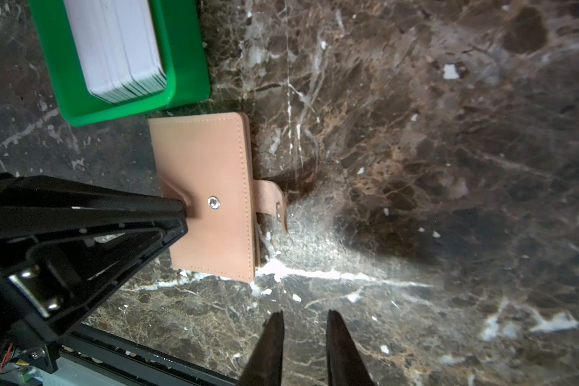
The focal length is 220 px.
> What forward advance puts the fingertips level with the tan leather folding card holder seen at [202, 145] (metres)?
0.080 metres
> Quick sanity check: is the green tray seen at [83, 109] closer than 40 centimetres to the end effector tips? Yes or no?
Yes
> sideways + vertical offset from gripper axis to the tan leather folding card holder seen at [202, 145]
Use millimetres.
Left 67 millimetres, up 51 millimetres
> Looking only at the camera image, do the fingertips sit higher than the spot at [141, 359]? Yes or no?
Yes
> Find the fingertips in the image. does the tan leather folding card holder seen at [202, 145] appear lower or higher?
Higher
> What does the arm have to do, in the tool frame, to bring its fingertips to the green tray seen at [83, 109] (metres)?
Left 0.141 metres, up 0.072 metres, forward 0.084 metres
